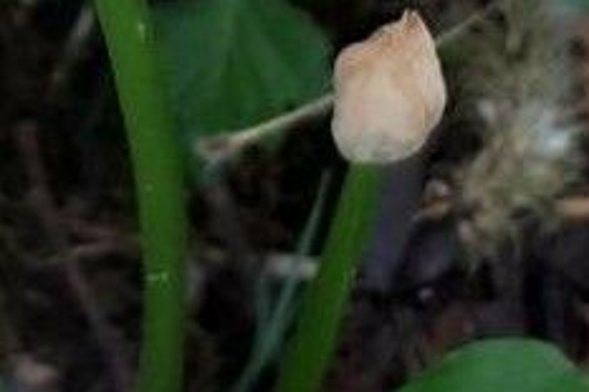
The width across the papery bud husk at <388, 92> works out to 8 millimetres.
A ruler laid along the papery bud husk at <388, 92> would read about 11 millimetres.
